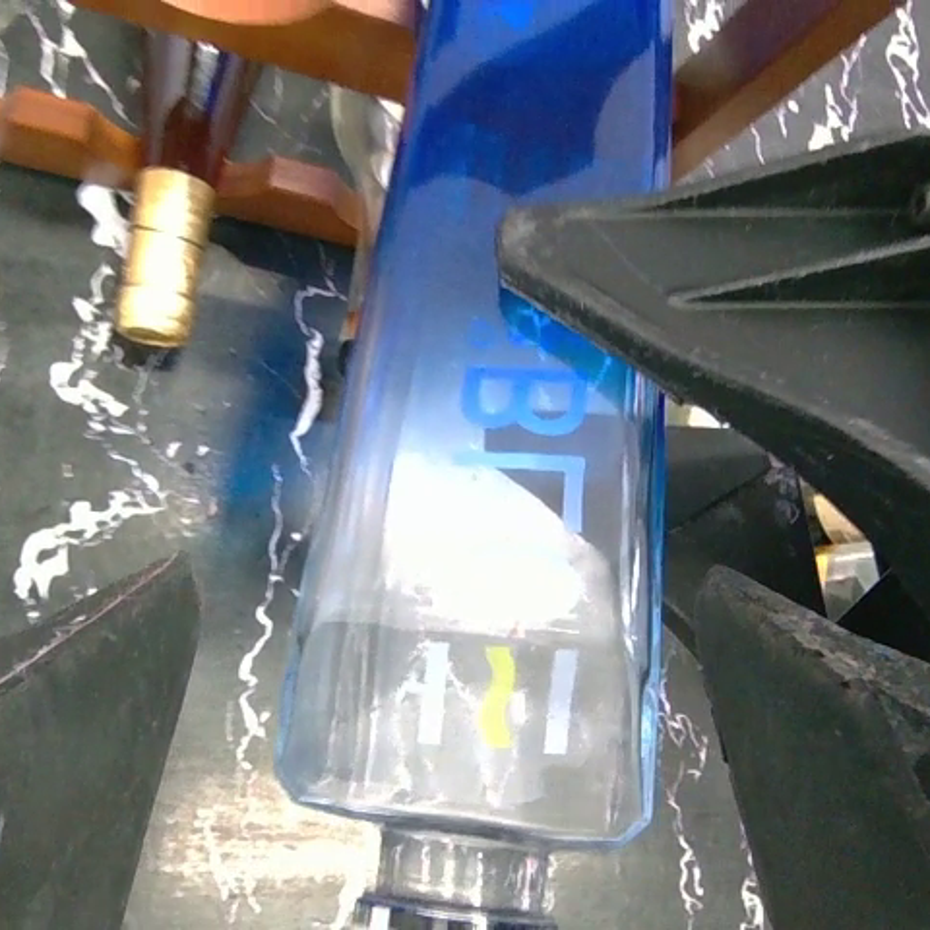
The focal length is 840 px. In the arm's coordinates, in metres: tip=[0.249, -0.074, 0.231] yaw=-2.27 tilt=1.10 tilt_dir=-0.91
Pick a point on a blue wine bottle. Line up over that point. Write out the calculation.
Blue wine bottle: pixel (467, 735)
Spot straight below the gripper: (442, 572)
Offset right in the picture ~ 0.002 m
Offset up in the picture ~ -0.027 m
Picture right, in the arm's axes = (cos(yaw), sin(yaw)) = (cos(-2.27), sin(-2.27)) = (-0.644, -0.765)
Picture up, in the arm's axes = (-sin(yaw), cos(yaw)) = (0.765, -0.644)
Move = offset right * picture right + offset up * picture up = 0.002 * (-0.644, -0.765) + (-0.027) * (0.765, -0.644) = (-0.022, 0.016) m
New position = tip + move = (0.249, -0.074) + (-0.022, 0.016) = (0.227, -0.058) m
Length of the move = sqrt((-0.022)**2 + 0.016**2) = 0.027 m
Lined up to begin with (within 0.02 m)? 0.027 >= 0.02, so no
